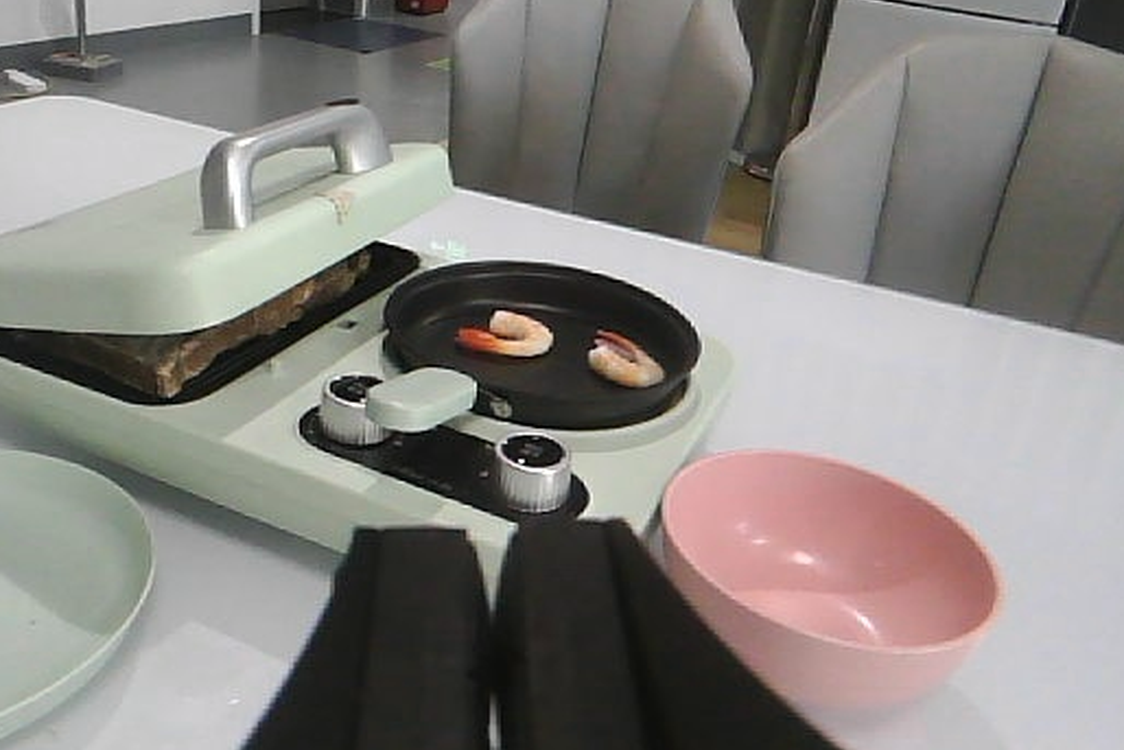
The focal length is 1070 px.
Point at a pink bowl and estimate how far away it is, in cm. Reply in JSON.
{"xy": [834, 578], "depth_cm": 48.5}
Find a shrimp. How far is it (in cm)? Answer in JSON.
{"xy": [512, 335], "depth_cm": 58.4}
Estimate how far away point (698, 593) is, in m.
0.41
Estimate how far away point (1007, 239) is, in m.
1.25
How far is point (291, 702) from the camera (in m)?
0.08
